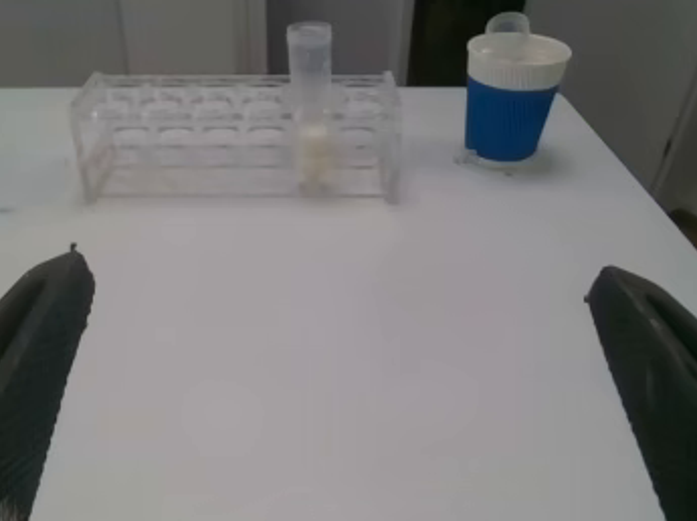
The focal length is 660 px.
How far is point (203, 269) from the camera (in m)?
0.431
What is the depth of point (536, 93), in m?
0.496
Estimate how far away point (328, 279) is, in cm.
42.1
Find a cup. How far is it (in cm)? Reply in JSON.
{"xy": [518, 61], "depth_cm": 50.2}
